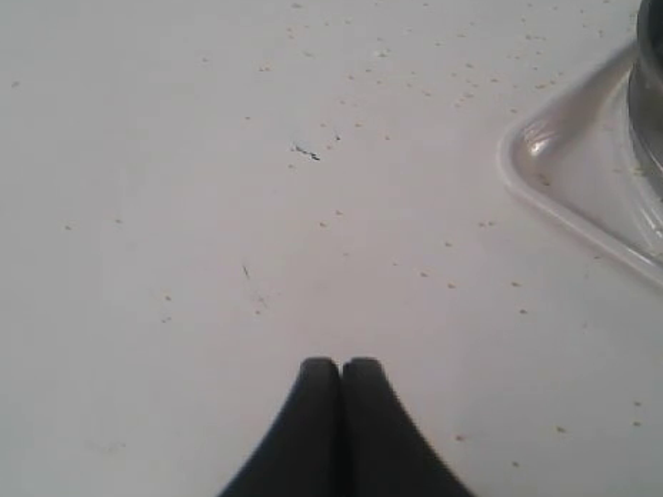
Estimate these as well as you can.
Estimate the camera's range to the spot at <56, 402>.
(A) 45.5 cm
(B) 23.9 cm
(B) 23.9 cm

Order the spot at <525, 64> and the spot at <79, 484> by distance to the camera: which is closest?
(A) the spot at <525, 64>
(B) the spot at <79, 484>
(B) the spot at <79, 484>

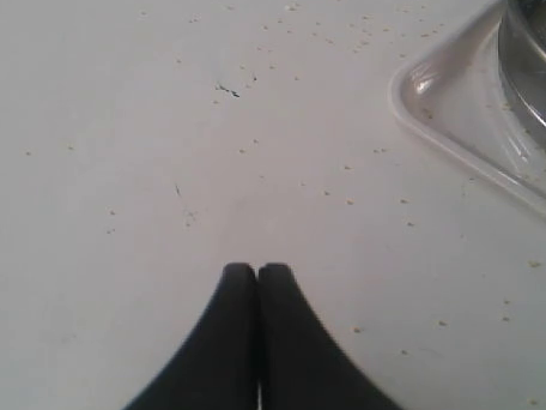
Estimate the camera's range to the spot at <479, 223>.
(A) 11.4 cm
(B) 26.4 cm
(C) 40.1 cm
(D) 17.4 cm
(B) 26.4 cm

